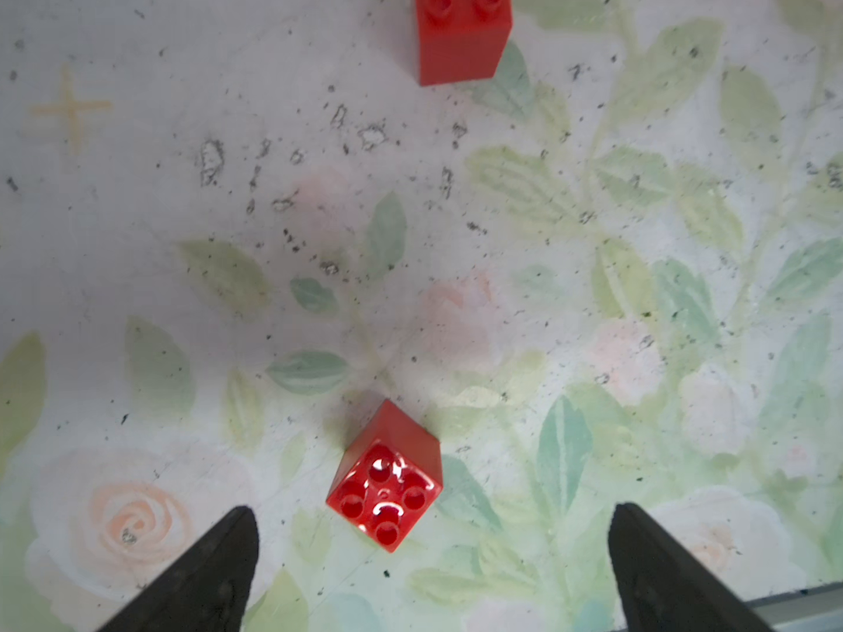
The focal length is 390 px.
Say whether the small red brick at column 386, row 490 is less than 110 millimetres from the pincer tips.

yep

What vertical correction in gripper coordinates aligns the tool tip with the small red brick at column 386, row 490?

down by 35 millimetres

